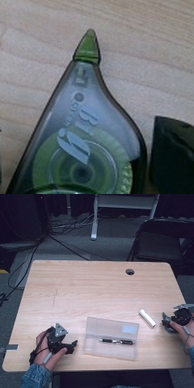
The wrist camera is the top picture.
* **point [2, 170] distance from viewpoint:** 0.101m.
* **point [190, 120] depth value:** 0.121m.
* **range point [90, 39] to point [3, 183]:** 0.053m.
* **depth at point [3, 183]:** 0.092m.
